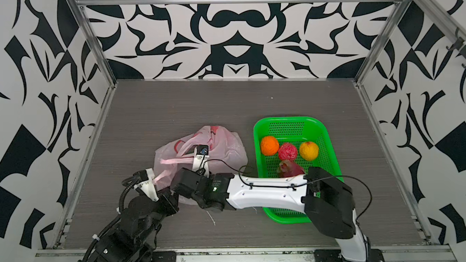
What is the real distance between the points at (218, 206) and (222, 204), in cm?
1.7
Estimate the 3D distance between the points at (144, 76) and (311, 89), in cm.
81.5
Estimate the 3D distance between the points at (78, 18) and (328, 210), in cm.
106.7
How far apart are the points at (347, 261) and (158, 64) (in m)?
1.024
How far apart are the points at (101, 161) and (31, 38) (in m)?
0.483
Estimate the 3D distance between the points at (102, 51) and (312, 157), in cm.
98.2
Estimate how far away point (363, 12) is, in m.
1.026
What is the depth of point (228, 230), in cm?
83.0
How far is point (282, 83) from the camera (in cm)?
128.0
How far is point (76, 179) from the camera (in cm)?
97.9
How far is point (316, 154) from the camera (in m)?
0.937
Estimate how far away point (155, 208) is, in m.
0.678
